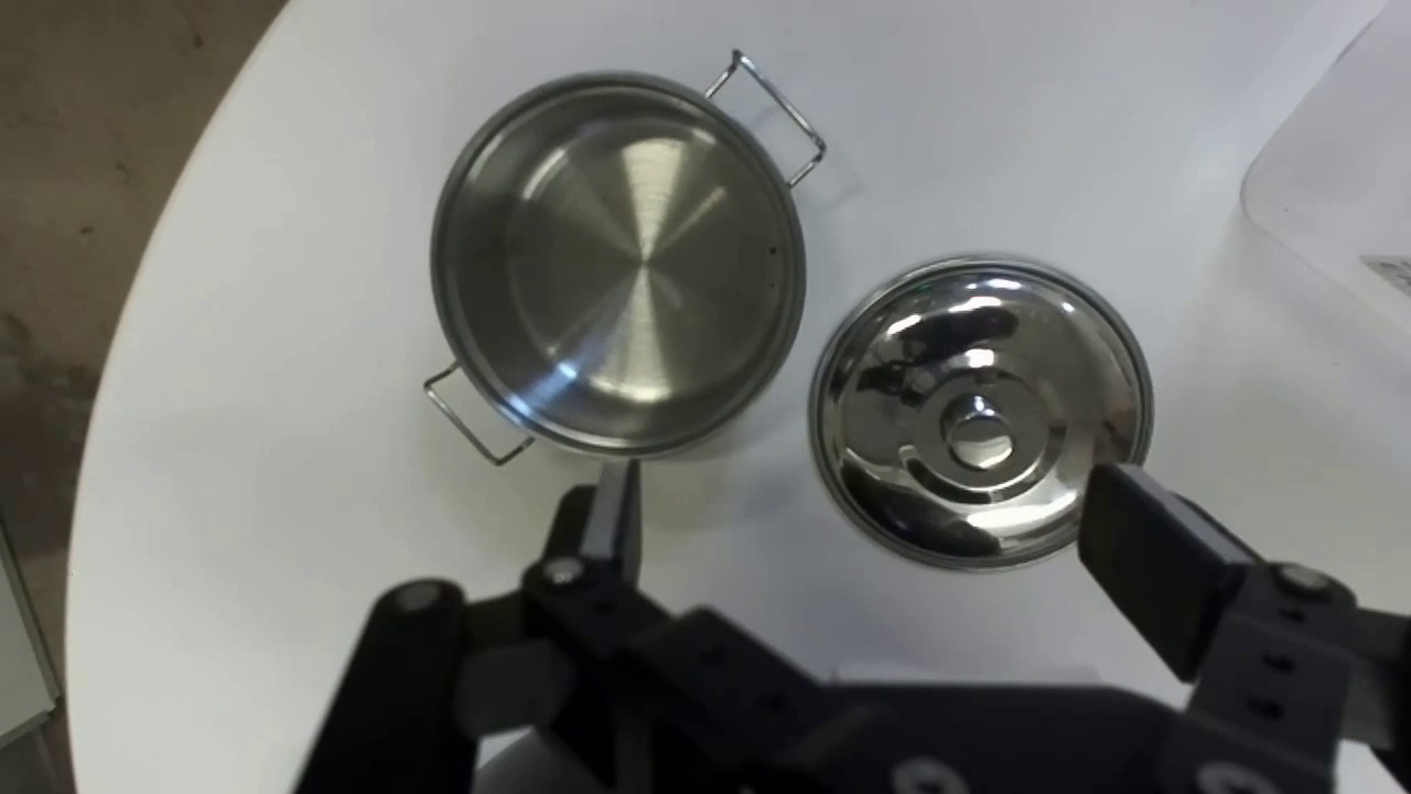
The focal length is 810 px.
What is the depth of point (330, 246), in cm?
26.6
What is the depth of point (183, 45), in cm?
105.4
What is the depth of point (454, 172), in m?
0.212
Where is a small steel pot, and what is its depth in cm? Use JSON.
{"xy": [620, 238], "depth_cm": 24.4}
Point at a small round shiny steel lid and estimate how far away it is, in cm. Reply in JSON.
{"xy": [982, 382], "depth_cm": 23.2}
